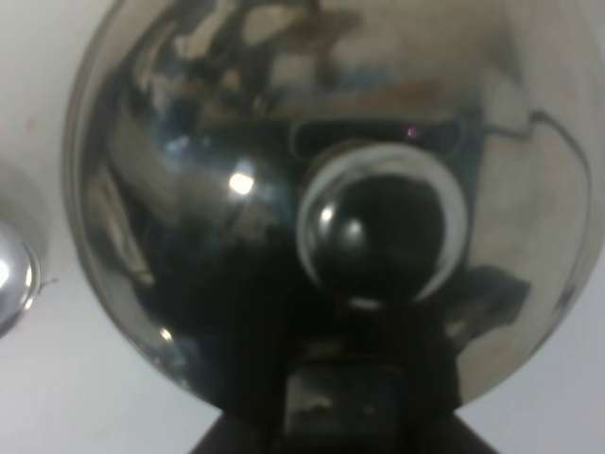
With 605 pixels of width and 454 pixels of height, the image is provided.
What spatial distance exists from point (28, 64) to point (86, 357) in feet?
0.422

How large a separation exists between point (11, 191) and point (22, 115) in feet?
0.082

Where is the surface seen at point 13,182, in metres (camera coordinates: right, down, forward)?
(-0.093, -0.015, 0.186)

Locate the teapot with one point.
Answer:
[209, 188]

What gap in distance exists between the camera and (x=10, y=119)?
18.8 cm

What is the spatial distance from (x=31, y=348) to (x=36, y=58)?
119 millimetres

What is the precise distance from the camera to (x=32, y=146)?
0.623ft

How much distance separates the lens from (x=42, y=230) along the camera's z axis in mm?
199

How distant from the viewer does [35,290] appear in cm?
20.7

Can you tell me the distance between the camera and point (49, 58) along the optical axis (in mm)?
187

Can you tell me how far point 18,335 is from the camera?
0.230 m

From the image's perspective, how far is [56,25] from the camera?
18.1cm

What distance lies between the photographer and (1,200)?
0.186 metres

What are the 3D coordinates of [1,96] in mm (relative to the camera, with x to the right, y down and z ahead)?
(-97, -42, 186)
